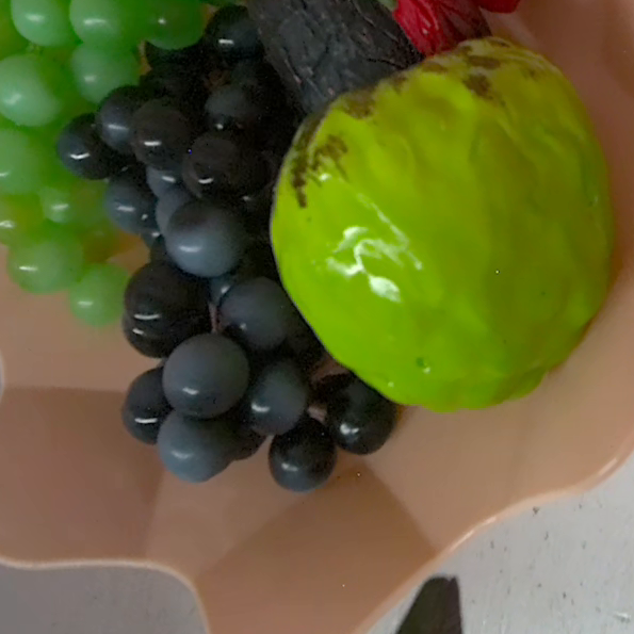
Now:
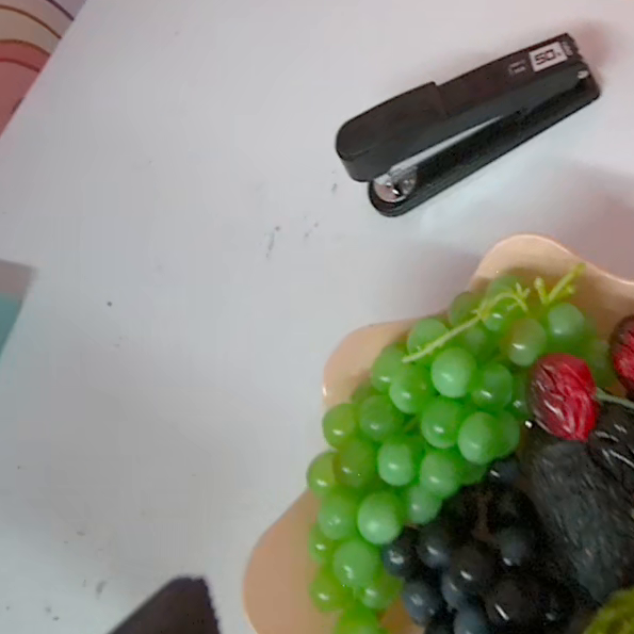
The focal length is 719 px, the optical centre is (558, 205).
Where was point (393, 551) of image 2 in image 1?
[71, 142]
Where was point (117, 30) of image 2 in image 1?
out of view
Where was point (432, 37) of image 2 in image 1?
out of view
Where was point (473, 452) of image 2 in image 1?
out of view
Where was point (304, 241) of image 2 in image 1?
out of view
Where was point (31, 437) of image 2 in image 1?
out of view
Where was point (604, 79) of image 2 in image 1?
out of view
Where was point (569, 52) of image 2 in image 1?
out of view
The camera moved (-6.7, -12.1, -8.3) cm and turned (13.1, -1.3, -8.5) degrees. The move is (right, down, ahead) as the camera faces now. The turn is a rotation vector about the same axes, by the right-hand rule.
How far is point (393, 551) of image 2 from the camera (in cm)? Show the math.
In image 1: (71, 142)
Lens distortion: small, but non-square pixels can throw off triangulation
Depth ≈ 29.3 cm
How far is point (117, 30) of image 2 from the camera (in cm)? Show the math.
In image 1: out of view, so can't triangulate
Depth ≈ 59.3 cm
